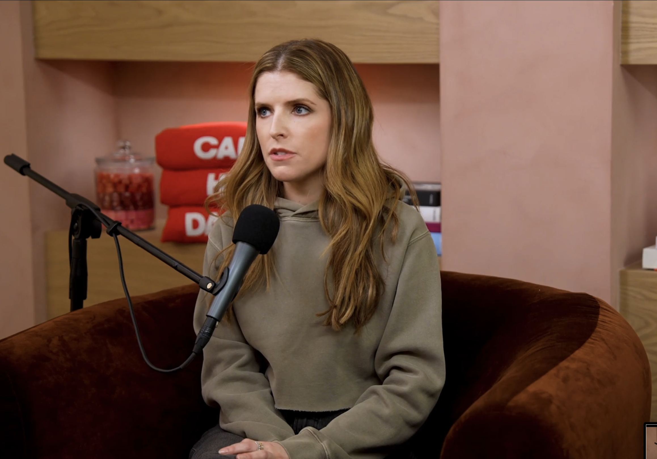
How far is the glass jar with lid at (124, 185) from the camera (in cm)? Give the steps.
Edge pixels: (127, 141), (127, 228)
Physical size across the view ~ 17.5 cm
Size in the image = 228 - 141 = 87 px
Focal length ~ 1590 px
Depth = focal length * physical size / size in the image = 1590 * 17.5 / 87 = 319.8 cm
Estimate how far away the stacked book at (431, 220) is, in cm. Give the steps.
Edge pixels: (437, 182), (438, 255)
Physical size across the view ~ 14.3 cm
Size in the image = sqrt((438 - 437)**2 + (255 - 182)**2) = 73 px
Depth = focal length * physical size / size in the image = 1590 * 14.3 / 73 = 311.5 cm
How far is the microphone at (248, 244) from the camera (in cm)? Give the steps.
Edge pixels: (258, 204), (199, 352)
Physical size across the view ~ 20.8 cm
Size in the image = sqrt((258 - 199)**2 + (352 - 204)**2) = 159 px
Depth = focal length * physical size / size in the image = 1590 * 20.8 / 159 = 208.0 cm
